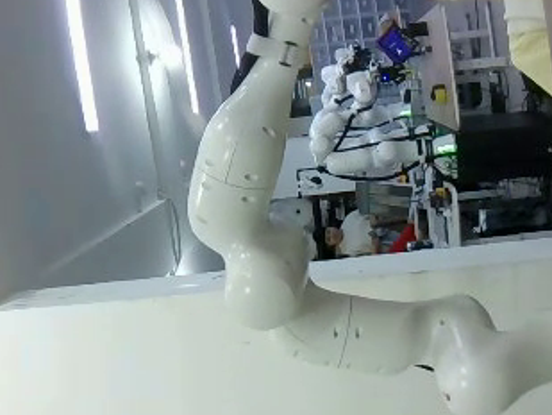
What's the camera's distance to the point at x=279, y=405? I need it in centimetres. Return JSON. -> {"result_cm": 198.0}
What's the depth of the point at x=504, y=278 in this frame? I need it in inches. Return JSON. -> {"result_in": 71.9}
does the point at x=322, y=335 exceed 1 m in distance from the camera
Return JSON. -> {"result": false}
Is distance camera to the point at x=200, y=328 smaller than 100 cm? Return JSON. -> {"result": false}
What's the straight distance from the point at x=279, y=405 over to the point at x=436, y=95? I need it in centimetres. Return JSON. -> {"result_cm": 157.4}
